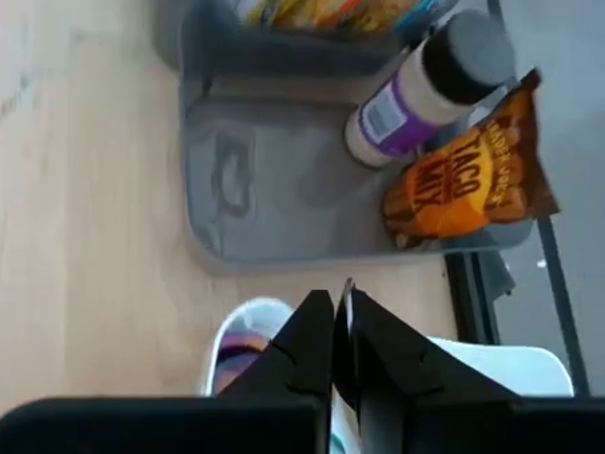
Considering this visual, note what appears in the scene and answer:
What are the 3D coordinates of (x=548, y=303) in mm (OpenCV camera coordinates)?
(830, 260, 1460)

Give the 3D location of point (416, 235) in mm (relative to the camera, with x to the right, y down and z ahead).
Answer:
(75, 6, 285)

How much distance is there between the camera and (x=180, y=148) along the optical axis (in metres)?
0.271

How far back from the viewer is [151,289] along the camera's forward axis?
9.53 inches

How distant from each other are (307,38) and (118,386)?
23.2 cm

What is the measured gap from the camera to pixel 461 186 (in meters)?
0.246

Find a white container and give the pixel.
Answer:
(245, 350)

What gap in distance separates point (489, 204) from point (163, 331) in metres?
0.191

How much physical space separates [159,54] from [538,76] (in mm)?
226

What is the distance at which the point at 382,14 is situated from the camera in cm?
28.3

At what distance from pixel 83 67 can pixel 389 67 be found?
20.7cm

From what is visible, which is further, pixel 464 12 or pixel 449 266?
pixel 449 266

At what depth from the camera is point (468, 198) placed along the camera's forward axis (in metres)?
0.241

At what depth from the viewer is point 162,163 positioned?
0.264 metres

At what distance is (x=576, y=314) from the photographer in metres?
1.491

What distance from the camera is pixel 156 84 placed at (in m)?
0.276

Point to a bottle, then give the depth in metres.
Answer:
(425,83), 0.239 metres

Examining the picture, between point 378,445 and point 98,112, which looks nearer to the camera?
point 378,445

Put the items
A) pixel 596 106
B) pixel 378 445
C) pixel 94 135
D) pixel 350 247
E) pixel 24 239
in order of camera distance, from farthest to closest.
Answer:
pixel 596 106 > pixel 350 247 > pixel 94 135 > pixel 24 239 > pixel 378 445
